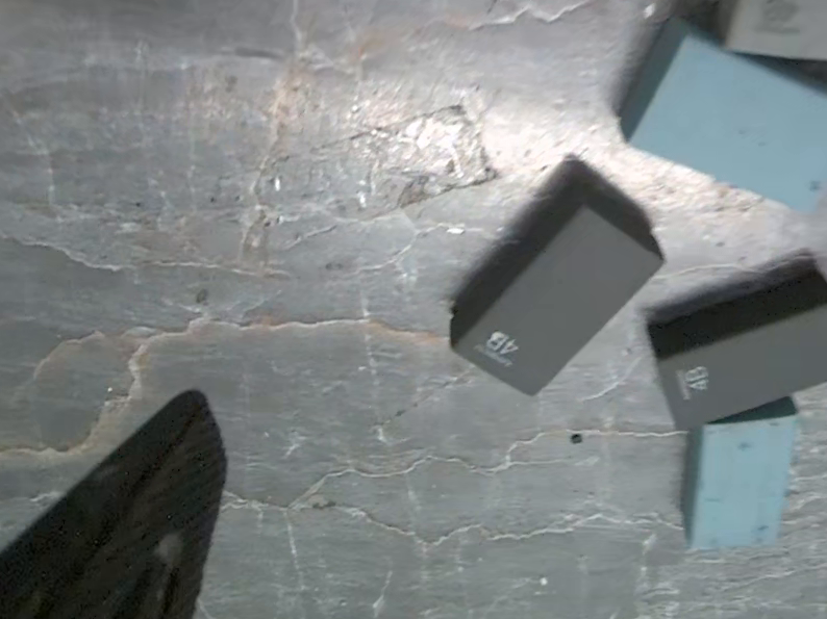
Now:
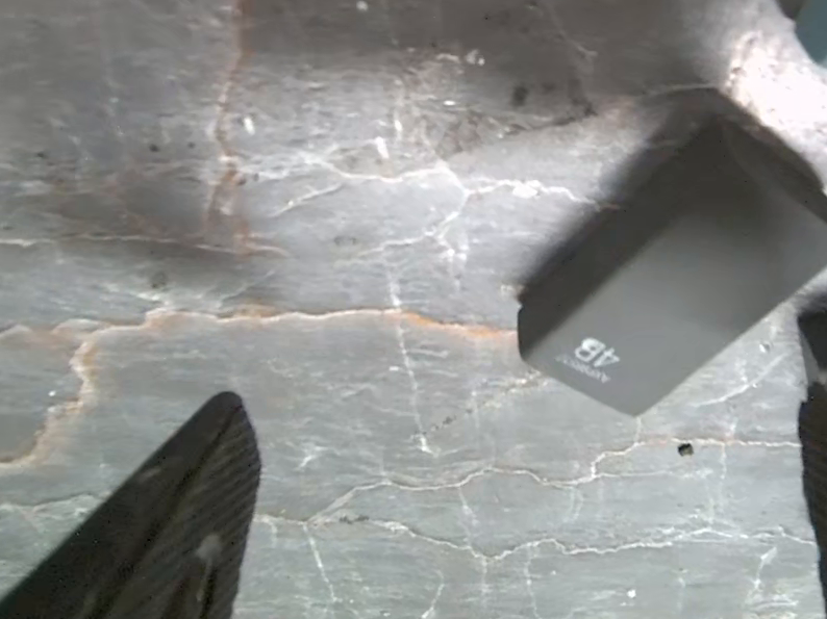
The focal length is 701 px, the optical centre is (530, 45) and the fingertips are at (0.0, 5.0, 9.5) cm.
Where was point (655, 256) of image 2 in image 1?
[538, 272]
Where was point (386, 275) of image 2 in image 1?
[360, 292]
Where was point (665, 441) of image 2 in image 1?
[560, 431]
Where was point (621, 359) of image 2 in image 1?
[519, 347]
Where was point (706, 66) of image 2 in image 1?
[567, 147]
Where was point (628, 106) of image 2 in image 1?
[520, 173]
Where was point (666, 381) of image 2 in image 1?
[551, 367]
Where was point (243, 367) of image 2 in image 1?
[253, 367]
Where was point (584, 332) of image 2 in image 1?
[493, 327]
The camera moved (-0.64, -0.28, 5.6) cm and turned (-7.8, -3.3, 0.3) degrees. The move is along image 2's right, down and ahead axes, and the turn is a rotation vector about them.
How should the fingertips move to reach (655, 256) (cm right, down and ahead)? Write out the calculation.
Match in image 1: (538, 272)
Lens distortion: small, but non-square pixels can throw off triangulation
Depth by eye ≈ 9.3 cm
Right of the camera ≈ 1.7 cm
Down from the camera ≈ 2.6 cm
Offset = (right, down, depth) - fingertips = (1.7, 2.6, 9.3) - (0.0, 5.0, 9.5) = (1.7, -2.4, -0.2) cm
Between the fingers? no
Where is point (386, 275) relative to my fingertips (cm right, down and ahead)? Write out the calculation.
Match in image 1: (360, 292)
Lens distortion: small, but non-square pixels can throw off triangulation
Depth by eye ≈ 10.5 cm
Right of the camera ≈ -2.2 cm
Down from the camera ≈ 3.2 cm
Offset = (right, down, depth) - fingertips = (-2.2, 3.2, 10.5) - (0.0, 5.0, 9.5) = (-2.2, -1.8, 1.0) cm
Between the fingers? no
